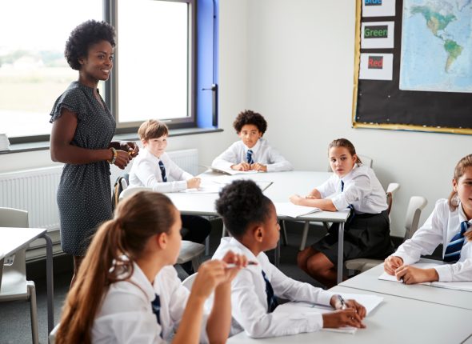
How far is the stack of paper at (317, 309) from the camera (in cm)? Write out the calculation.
Edges: (275, 309), (374, 309)
True size ≈ 33.6 cm
Apparent size = 374 - 275 = 99 px
Focal length ≈ 680 px
Distance from the camera = focal length * true size / apparent size = 680 * 33.6 / 99 = 230.8 cm
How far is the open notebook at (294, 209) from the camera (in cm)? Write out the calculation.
Edges: (274, 204), (319, 210)
True size ≈ 26.3 cm
Apparent size = sqrt((319 - 274)^2 + (210 - 204)^2) = 45 px
Distance from the camera = focal length * true size / apparent size = 680 * 26.3 / 45 = 397.4 cm
